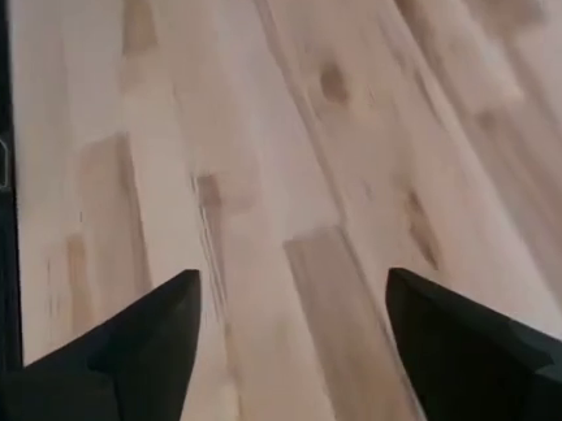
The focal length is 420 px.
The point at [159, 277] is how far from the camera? 0.268 metres
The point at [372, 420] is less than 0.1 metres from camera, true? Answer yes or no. no
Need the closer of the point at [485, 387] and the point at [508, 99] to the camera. the point at [485, 387]
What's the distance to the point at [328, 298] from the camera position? 0.249 metres
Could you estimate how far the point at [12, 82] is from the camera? 0.353 metres
